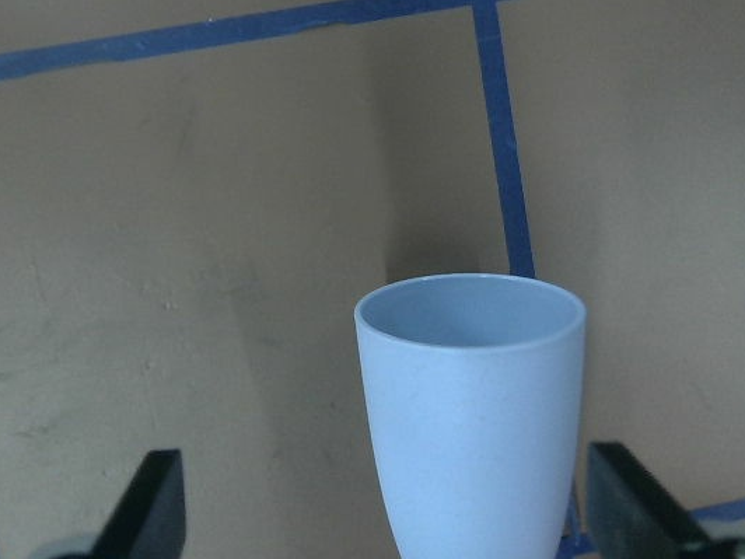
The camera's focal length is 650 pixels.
How far in front of the end effector tip, along its axis, is the cup located at column 474, row 356? Give it in inches. Digits only.

1.4

What is the lateral distance, with direction, from the gripper tips to the cup located at column 474, row 356? Give it in inches.

right 1.2

My hand camera: how far up or down to the cup located at column 474, row 356 from my aim? Give it in inches.

up 0.6

